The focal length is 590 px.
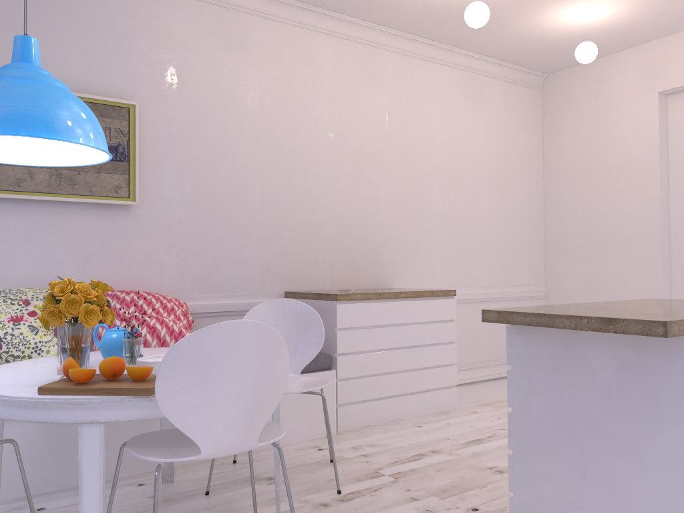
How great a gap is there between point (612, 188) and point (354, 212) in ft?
8.14

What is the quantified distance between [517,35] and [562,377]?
3.75 m

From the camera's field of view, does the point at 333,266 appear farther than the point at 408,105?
No

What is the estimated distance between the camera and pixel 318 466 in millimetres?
2986

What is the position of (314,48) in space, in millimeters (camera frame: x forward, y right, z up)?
(4433, -202, 1557)

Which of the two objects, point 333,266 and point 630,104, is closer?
point 333,266

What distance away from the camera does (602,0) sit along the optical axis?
4.30 m

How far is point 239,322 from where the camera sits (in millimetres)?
1757

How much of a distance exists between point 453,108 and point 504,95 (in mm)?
721

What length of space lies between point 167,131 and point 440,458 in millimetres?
2557

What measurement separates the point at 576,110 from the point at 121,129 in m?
4.19

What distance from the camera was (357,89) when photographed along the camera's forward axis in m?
4.65

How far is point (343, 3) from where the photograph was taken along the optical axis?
4.31 m

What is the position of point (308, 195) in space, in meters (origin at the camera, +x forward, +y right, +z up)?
(4.37, -0.25, 0.45)

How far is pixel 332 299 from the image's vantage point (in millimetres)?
3689

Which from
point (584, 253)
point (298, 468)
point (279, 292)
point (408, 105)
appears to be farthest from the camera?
point (584, 253)

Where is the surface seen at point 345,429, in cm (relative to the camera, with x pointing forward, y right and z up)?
(366, 2, -107)

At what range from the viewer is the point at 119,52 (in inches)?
143

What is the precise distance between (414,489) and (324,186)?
2.42 metres

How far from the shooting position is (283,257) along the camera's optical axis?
4.24m

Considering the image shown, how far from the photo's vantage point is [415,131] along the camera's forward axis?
499 cm

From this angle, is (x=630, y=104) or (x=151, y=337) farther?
(x=630, y=104)

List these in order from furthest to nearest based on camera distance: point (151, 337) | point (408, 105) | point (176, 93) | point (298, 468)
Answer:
1. point (408, 105)
2. point (176, 93)
3. point (151, 337)
4. point (298, 468)
